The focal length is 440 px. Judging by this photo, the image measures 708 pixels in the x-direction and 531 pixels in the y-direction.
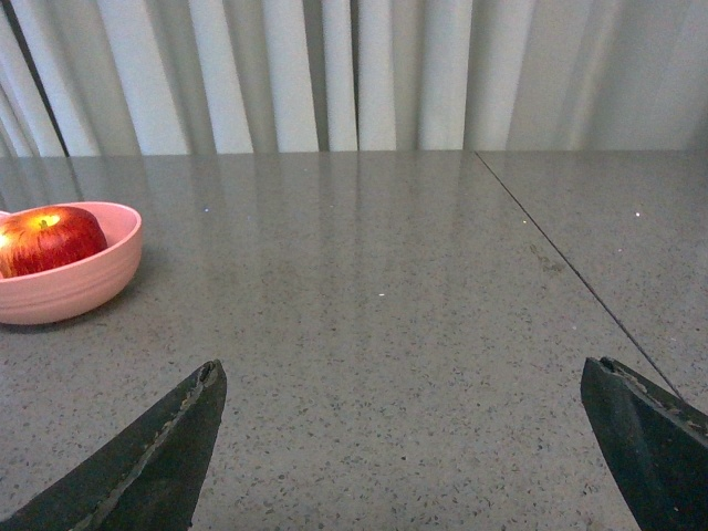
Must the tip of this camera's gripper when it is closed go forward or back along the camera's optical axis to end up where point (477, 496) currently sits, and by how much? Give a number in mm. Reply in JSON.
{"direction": "forward", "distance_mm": 102}

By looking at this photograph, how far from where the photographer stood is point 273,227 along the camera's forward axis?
0.47 meters

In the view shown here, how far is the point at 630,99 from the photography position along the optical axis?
0.70 metres

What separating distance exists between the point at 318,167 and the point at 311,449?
0.49 meters

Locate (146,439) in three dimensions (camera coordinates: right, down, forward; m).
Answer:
(-0.034, 0.028, 0.072)

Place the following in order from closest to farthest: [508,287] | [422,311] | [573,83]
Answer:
[422,311]
[508,287]
[573,83]

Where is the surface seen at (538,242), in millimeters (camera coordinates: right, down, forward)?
(179, -27, 428)

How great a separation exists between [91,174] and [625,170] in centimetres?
77.5

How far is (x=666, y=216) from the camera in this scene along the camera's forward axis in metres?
0.48

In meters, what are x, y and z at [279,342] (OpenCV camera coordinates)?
(-0.051, 0.048, 0.297)

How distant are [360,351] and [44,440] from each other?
0.18m

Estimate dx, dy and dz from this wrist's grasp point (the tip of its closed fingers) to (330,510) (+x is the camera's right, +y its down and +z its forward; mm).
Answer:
(-19, 85, 96)

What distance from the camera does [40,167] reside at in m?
0.67

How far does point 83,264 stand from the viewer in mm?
281

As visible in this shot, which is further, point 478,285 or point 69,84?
point 69,84

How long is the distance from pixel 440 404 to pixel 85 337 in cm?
24.2

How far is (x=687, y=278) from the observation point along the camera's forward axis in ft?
1.21

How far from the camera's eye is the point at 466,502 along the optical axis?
19.9cm

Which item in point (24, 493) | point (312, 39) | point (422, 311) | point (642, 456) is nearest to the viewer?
point (642, 456)

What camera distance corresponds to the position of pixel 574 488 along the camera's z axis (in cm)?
20.5

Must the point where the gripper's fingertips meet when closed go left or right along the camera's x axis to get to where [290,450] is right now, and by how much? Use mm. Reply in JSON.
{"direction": "left", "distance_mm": 41}

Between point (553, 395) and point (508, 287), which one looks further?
point (508, 287)

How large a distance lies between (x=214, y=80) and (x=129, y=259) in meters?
0.45

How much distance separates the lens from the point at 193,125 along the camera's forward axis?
0.72m

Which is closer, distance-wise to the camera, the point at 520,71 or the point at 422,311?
the point at 422,311

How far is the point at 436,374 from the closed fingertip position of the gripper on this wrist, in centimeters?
17.9

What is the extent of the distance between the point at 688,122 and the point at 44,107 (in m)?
1.03
